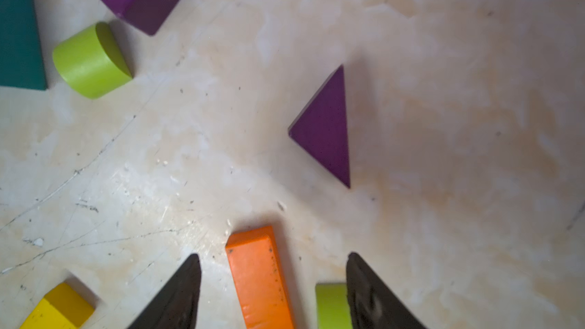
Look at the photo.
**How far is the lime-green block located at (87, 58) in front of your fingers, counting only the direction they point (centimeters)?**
Close to 7.2 cm.

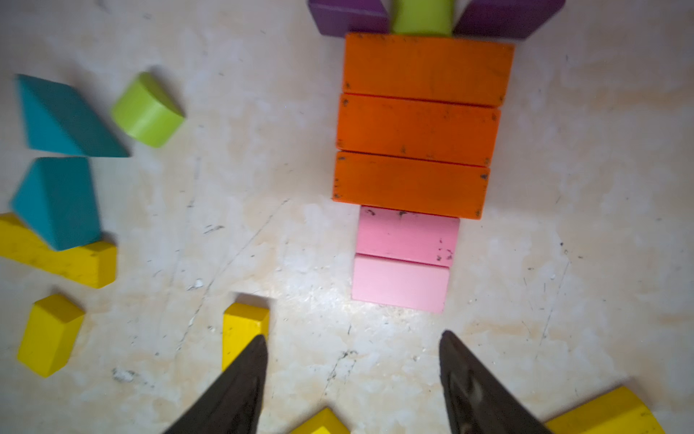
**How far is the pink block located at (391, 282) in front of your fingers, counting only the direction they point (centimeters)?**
Close to 6.0 cm.

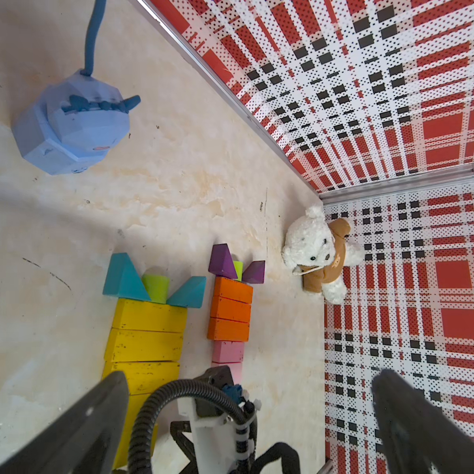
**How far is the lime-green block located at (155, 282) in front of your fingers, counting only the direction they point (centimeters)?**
Close to 20.0 cm.

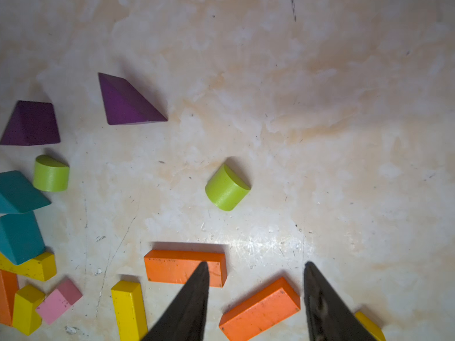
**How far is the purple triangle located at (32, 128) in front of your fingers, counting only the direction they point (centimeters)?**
Close to 13.1 cm.

